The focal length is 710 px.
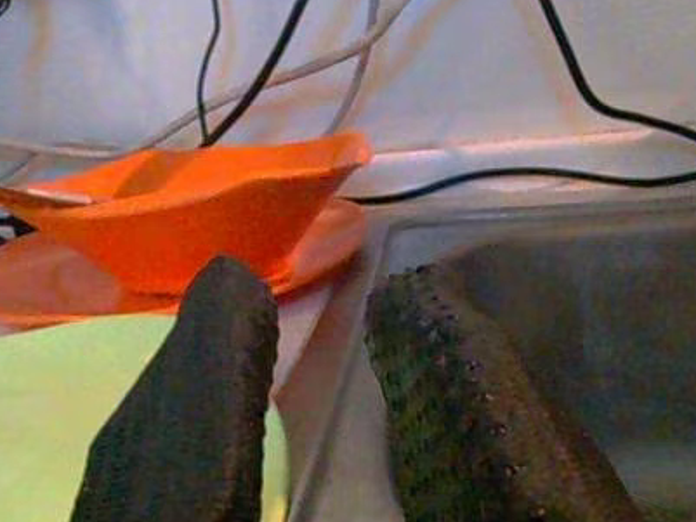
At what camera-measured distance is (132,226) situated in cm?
28.9

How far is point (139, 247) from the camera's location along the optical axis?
0.30m

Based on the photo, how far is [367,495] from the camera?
0.18 meters

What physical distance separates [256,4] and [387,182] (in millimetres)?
168

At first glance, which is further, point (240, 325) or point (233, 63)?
point (233, 63)

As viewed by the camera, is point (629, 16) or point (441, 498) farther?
point (629, 16)

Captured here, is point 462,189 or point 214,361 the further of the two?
point 462,189

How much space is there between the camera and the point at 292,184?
0.977ft

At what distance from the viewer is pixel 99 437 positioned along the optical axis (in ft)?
0.23

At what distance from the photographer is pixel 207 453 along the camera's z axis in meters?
0.06

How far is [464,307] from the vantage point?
8.8cm

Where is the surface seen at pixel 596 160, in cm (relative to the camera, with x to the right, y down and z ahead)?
(17.1, -7.0, 49.8)

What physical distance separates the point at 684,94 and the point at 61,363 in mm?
444

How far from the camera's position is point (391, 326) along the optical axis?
3.75 inches

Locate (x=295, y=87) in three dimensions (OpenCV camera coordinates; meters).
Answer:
(-0.040, -0.132, 0.522)

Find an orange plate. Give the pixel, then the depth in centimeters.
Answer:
[63,299], 34.1 centimeters

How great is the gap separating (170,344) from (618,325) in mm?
399

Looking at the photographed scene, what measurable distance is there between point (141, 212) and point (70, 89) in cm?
33.2
